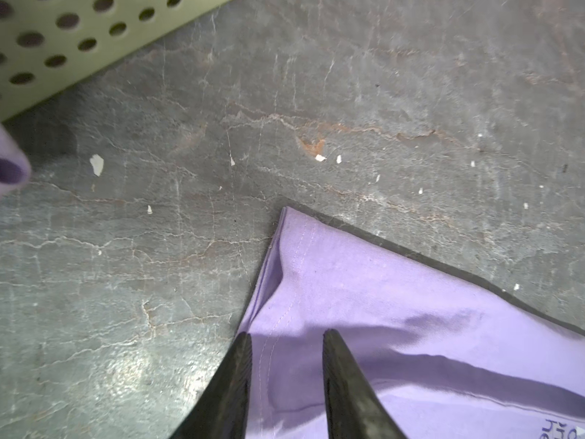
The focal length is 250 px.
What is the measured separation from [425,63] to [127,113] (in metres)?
0.211

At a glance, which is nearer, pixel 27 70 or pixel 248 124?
pixel 27 70

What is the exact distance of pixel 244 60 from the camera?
149 mm

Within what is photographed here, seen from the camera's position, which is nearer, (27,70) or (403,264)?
(27,70)

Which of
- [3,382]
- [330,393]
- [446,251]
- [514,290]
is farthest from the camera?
[514,290]

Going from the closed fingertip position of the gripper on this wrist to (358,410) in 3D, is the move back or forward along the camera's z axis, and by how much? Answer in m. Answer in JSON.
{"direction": "back", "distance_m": 0.035}

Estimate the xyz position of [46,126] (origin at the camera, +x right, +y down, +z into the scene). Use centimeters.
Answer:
(-12.6, -4.5, 12.2)

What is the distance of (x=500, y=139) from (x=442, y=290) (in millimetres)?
137

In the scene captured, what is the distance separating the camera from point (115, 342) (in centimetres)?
13.6

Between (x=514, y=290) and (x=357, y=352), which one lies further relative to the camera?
(x=514, y=290)

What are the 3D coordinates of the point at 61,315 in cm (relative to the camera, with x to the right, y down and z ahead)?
(-12.1, 4.7, 12.8)

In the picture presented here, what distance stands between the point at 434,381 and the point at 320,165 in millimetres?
169

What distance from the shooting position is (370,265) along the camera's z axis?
0.567 ft

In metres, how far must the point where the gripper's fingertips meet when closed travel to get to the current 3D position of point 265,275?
0.065

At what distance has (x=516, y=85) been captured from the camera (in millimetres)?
219

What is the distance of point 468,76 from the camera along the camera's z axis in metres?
0.202

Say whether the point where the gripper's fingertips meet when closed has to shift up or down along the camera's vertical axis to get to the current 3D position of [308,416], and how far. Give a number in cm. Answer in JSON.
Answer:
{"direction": "down", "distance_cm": 7.1}

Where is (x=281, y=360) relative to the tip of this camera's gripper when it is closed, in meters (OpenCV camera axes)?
(-0.005, 0.038, 0.065)

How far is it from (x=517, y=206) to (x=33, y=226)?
35.0 centimetres

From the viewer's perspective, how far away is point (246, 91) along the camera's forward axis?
0.150 metres

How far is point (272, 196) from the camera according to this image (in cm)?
15.8

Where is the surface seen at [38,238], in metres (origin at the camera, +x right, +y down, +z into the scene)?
(-0.130, 0.009, 0.124)

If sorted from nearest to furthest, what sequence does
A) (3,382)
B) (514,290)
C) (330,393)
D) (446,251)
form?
(330,393), (3,382), (446,251), (514,290)

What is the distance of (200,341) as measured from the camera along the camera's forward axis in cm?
14.9

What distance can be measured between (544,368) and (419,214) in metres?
0.180

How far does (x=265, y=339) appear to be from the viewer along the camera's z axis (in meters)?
0.159
